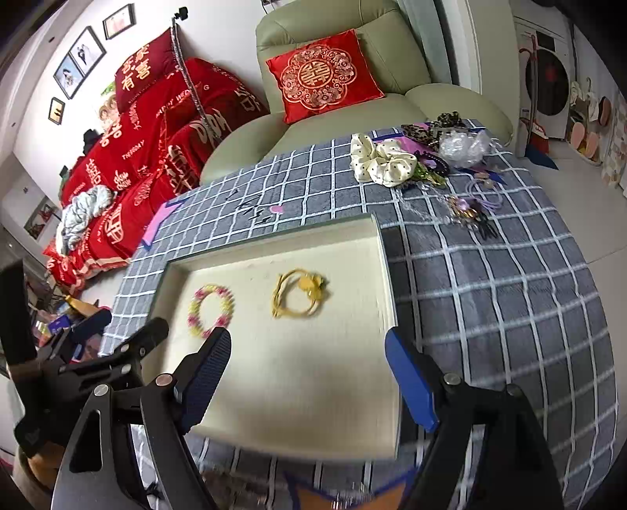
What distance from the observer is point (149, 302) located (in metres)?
0.332

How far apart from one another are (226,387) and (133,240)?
4.588 feet

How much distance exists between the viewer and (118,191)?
144.2 cm

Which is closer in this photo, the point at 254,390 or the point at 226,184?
the point at 254,390

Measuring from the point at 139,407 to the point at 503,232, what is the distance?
31.7cm

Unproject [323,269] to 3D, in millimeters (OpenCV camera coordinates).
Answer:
(16, 2, 246)

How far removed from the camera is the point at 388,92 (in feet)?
2.449

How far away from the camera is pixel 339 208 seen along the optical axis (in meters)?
0.290

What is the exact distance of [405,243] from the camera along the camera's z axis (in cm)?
23.0

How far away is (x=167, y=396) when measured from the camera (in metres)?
0.065

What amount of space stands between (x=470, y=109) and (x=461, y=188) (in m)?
0.459

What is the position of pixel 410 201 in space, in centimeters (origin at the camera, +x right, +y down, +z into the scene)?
(12.1, -7.8, 25.7)

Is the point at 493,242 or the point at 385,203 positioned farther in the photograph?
the point at 385,203

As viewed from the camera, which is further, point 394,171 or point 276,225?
point 276,225

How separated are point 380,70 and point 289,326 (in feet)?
3.371

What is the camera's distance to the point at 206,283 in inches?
11.63

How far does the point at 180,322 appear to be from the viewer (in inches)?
10.84

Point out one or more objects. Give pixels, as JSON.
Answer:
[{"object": "cream tray", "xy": [383, 275]}, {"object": "yellow hair tie", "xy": [300, 292]}]
